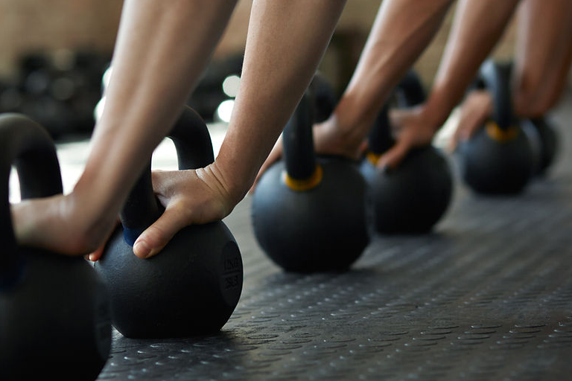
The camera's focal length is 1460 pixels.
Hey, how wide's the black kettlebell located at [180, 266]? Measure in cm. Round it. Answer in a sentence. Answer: My estimate is 16 centimeters.
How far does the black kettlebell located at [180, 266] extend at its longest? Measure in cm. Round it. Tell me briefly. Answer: Somewhere around 27 centimeters.
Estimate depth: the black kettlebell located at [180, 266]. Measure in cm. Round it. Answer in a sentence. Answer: It's roughly 167 centimeters from the lens.
